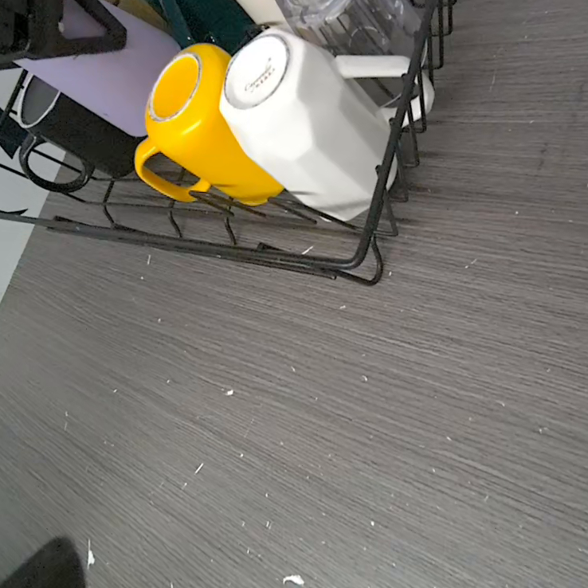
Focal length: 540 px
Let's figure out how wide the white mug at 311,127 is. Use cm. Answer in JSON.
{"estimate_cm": 10.1}
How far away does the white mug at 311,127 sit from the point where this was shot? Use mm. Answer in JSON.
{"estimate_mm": 297}
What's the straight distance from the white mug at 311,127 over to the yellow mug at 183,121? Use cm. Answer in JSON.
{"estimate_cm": 10.1}
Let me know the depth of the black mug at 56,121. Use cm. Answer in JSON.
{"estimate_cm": 45.6}
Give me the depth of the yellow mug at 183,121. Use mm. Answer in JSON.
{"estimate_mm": 347}
